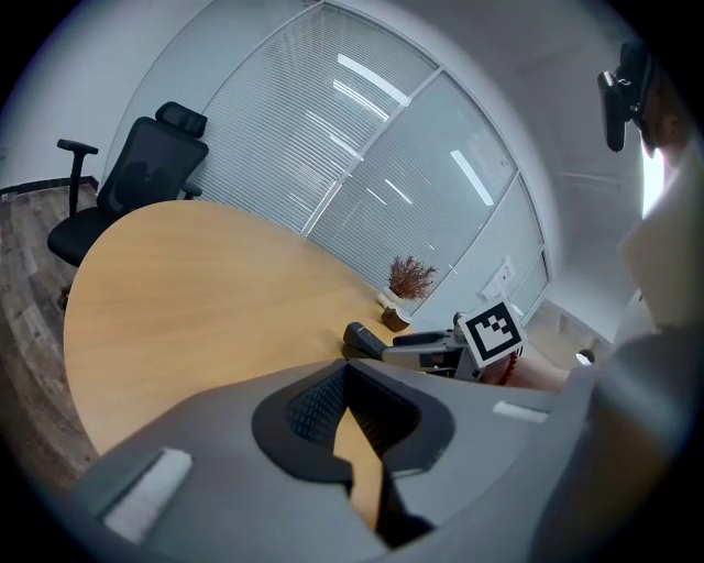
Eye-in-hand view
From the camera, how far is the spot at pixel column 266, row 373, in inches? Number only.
6.5

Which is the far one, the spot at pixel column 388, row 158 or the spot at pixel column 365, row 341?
spot at pixel column 388, row 158

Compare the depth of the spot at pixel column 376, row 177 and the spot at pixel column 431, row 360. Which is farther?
spot at pixel column 376, row 177

